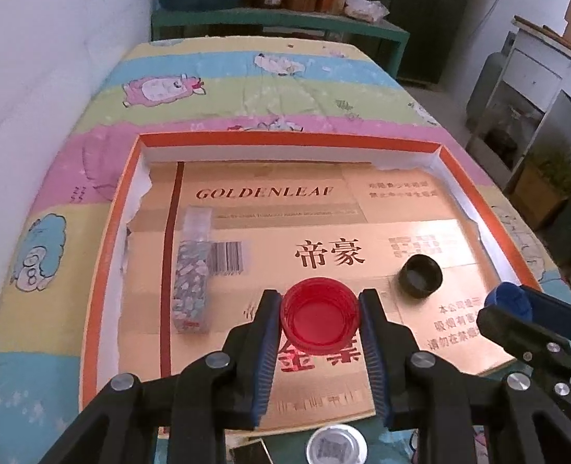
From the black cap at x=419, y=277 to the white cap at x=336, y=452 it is five inches.
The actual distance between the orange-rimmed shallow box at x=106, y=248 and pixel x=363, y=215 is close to eight inches.
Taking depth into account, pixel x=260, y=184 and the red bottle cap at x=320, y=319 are seven inches apart.
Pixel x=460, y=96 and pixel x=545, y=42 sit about forty-six inches from each other.
